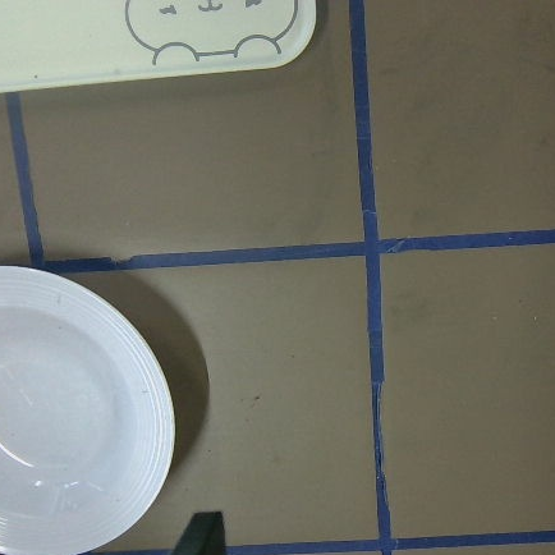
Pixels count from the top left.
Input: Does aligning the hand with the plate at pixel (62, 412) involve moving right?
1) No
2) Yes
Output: 1
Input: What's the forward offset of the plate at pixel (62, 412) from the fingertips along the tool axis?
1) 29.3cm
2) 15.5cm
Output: 1
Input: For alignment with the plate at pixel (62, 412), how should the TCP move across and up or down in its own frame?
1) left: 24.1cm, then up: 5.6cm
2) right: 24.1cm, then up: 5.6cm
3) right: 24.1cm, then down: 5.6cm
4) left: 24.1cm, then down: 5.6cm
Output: 4
